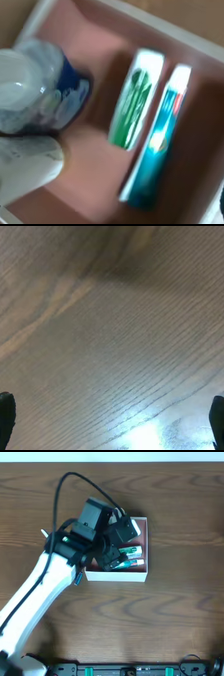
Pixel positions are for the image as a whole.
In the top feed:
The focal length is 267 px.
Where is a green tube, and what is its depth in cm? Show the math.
Location: (135, 97)
Edge pixels: (118, 146), (152, 51)
Apparent span = sqrt((152 - 118)**2 + (146 - 51)**2) = 101 px
True span ~ 8.6 cm
Depth = focal length * true span / apparent span = 267 * 8.6 / 101 = 22.7 cm
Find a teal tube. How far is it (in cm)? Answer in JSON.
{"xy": [157, 150], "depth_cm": 25.7}
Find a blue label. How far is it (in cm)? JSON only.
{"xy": [69, 78], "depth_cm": 22.5}
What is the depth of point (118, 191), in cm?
27.8
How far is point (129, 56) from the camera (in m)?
0.29
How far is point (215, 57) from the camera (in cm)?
19.2
